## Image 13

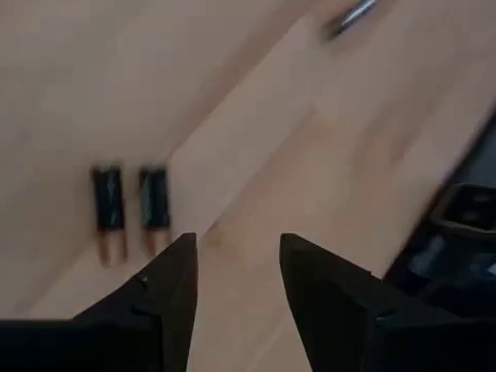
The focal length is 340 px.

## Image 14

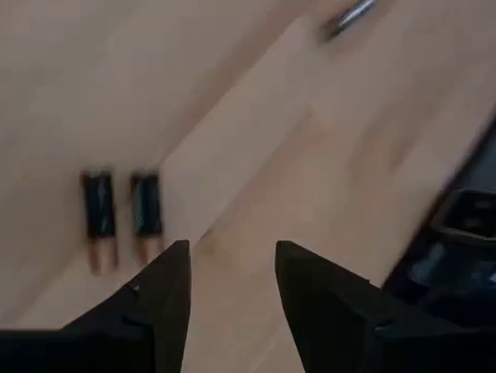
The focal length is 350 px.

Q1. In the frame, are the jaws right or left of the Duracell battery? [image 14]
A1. right

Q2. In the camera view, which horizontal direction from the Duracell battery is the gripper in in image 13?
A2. right

